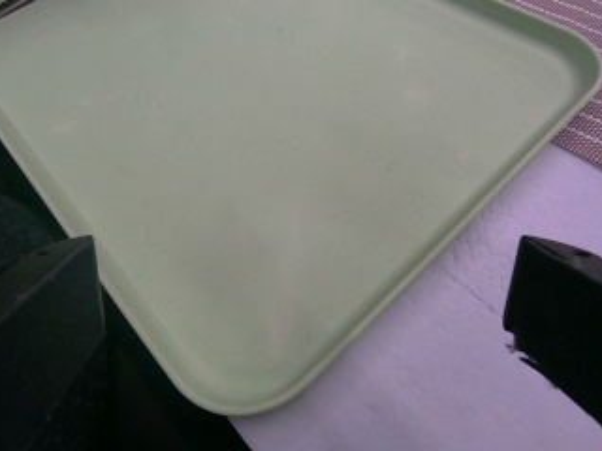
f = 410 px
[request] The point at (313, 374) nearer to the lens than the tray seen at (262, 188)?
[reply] Yes
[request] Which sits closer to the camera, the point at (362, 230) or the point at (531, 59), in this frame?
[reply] The point at (362, 230)
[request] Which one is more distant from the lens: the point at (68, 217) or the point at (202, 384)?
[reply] The point at (68, 217)
